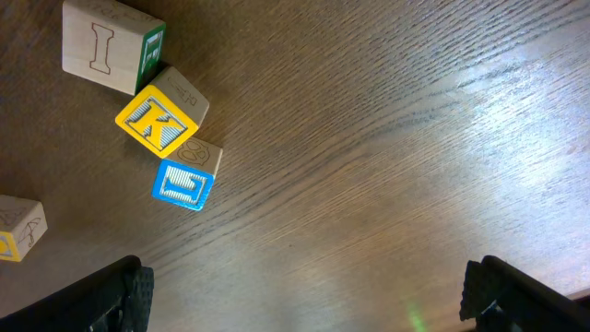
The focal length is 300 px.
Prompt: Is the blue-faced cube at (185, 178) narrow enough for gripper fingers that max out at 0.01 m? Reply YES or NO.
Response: NO

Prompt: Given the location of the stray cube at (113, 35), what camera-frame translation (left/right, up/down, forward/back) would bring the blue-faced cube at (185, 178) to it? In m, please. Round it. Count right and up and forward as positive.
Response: [-0.01, +0.06, -0.04]

